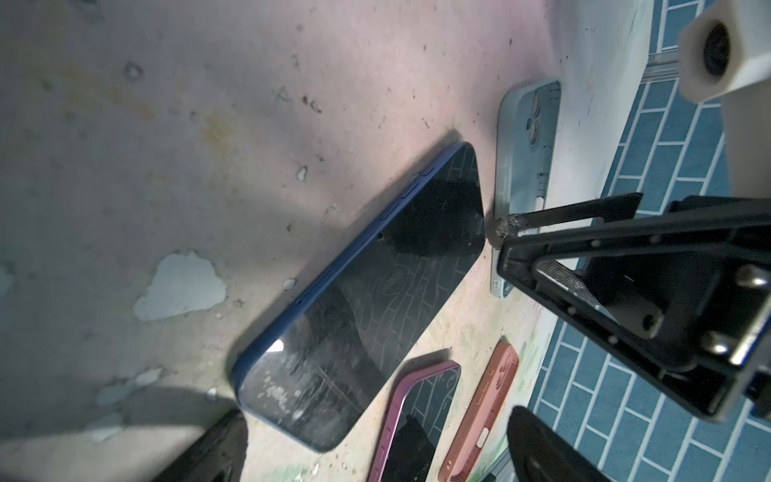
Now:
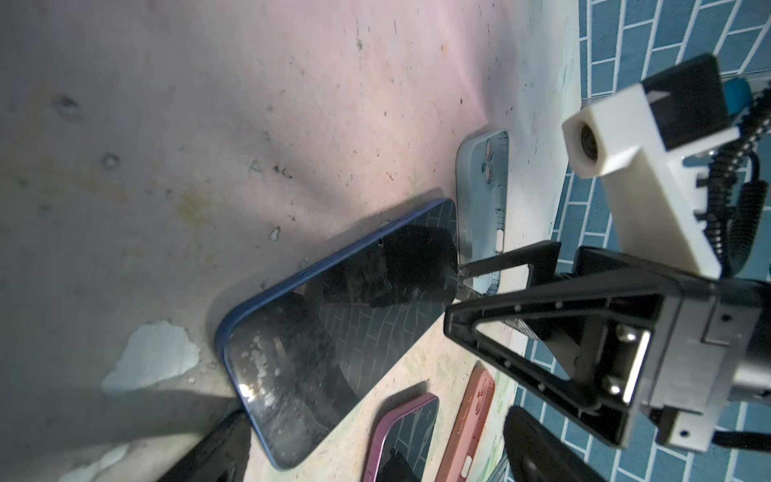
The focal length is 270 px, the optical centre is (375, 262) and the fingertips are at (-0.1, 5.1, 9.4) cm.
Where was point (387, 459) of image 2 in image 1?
[403, 423]
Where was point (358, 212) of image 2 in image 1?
[389, 160]
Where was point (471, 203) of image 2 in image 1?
[512, 163]
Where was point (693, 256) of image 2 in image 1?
out of view
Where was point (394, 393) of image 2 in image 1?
[415, 356]
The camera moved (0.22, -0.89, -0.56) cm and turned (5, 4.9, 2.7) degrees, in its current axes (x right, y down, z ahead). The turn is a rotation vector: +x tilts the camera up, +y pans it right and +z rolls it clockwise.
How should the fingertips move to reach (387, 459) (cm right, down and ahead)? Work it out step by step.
Match in image 1: (403, 423)
Lens distortion: small, but non-square pixels can throw off triangulation
Depth by eye ~ 16.4 cm
Right of the camera ~ 0.7 cm
Down from the camera ~ 11.1 cm
Offset = (right, down, depth) - fingertips = (0.7, 11.1, 16.4) - (-0.1, 5.1, 9.4) = (0.8, 6.0, 7.0) cm
Between the fingers? no
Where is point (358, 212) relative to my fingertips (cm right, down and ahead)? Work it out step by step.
Match in image 1: (389, 160)
Lens distortion: small, but non-square pixels can throw off triangulation
Depth by eye ~ 12.3 cm
Right of the camera ~ -0.8 cm
Down from the camera ~ -2.1 cm
Offset = (right, down, depth) - fingertips = (-0.8, -2.1, 12.3) - (-0.1, 5.1, 9.4) = (-0.7, -7.2, 2.9) cm
Between the fingers? no
